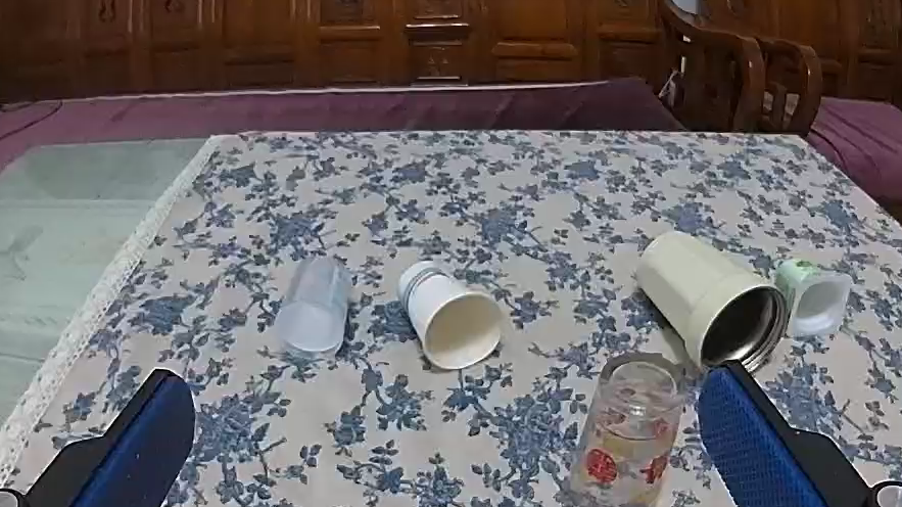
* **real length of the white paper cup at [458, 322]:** 0.09 metres
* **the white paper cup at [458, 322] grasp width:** 0.06 metres
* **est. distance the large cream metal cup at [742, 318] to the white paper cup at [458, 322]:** 0.25 metres
